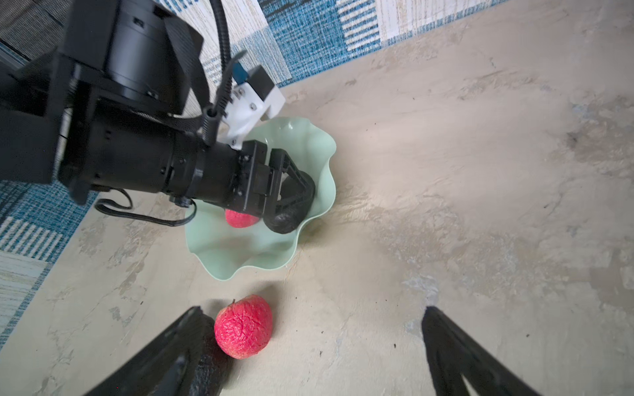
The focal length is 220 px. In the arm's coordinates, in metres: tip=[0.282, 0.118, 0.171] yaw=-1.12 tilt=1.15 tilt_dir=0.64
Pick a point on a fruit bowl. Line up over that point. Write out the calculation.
Fruit bowl: at (240, 253)
Going straight down, the gripper lands at: (377, 348)
Gap right in the picture ≈ -0.153 m
Gap up in the picture ≈ 0.103 m
Picture right, in the arm's axes = (cos(yaw), sin(yaw)) = (cos(-1.12), sin(-1.12)) = (0.436, -0.900)
Picture up, in the arm's axes = (-sin(yaw), cos(yaw)) = (0.900, 0.436)
Move = gap right × picture right + gap up × picture up = -0.153 × (0.436, -0.900) + 0.103 × (0.900, 0.436) = (0.026, 0.183) m
New position = tip + move = (0.282, 0.118) + (0.026, 0.183) = (0.308, 0.301) m
Distance to move = √(0.026² + 0.183²) = 0.185 m
Lined up to begin with (within 0.02 m)? 0.185 ≥ 0.02, so no
